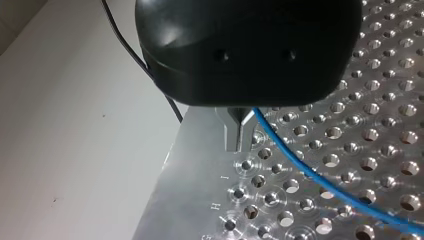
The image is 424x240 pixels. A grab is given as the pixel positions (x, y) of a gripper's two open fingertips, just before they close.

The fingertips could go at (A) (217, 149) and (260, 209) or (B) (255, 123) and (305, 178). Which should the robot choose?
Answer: B

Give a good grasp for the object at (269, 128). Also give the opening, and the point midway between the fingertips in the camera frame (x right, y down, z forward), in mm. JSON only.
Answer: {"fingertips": [[288, 173], [299, 127]], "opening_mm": 30, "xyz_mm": [45, 12, 171]}

